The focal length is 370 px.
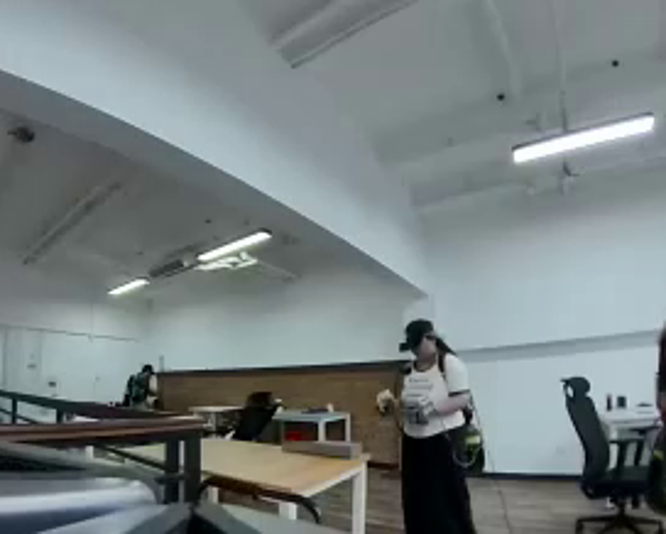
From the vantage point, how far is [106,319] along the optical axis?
509.7cm

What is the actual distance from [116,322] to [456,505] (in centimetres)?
532.8

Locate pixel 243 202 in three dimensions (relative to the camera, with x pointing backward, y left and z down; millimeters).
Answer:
(-1979, 467, -361)

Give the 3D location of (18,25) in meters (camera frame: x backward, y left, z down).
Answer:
(-0.864, 0.969, -0.906)

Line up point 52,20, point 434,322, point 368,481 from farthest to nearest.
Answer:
point 434,322 > point 368,481 > point 52,20

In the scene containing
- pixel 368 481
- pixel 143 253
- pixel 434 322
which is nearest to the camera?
pixel 368 481

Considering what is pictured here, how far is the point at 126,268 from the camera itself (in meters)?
5.537

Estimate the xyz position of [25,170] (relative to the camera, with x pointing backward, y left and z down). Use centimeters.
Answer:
(-304.0, 318.4, -121.3)

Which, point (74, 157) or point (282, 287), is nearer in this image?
point (74, 157)

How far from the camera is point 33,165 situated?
3.014 m

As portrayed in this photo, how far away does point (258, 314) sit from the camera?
5.762 metres

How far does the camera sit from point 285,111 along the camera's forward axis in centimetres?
235.2

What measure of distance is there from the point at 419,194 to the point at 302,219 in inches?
104.17

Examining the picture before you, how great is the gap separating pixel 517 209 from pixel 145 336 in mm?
5585

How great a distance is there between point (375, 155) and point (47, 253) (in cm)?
493.5

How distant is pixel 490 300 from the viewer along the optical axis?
4350mm

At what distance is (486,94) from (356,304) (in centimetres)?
288.6

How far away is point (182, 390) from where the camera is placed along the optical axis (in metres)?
5.603

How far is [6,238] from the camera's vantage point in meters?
4.217

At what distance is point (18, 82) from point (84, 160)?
9.263 feet

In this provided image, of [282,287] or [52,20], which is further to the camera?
[282,287]

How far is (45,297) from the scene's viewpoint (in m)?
4.682
